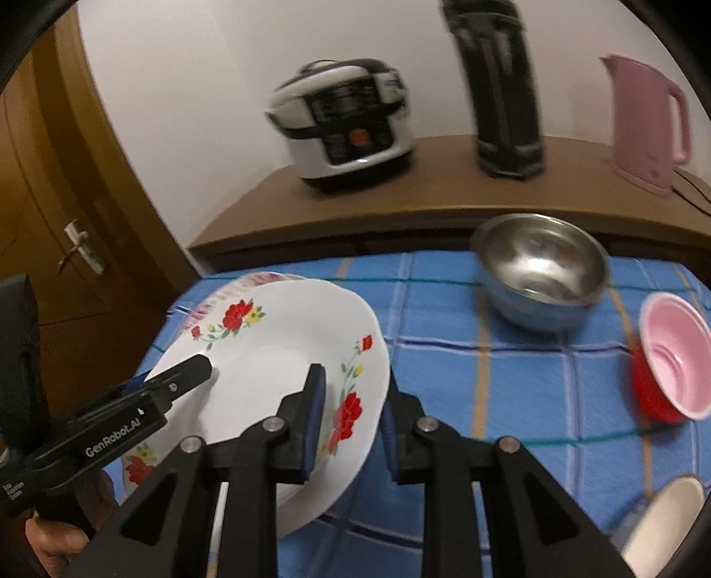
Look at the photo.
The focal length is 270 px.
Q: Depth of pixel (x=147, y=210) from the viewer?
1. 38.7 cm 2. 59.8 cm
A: 1. 38.7 cm
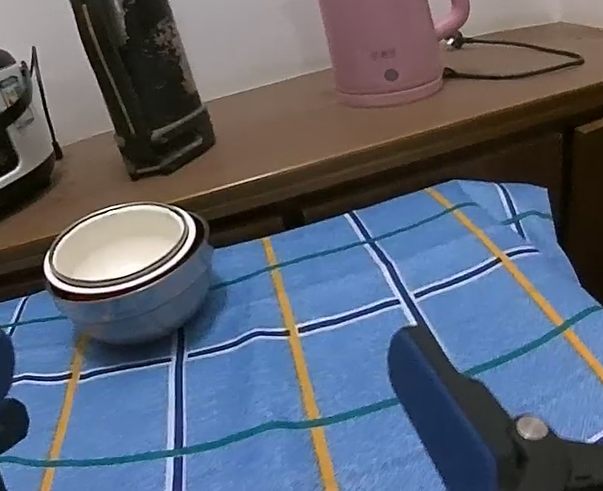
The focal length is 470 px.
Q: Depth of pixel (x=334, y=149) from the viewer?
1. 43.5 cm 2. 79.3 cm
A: 1. 43.5 cm
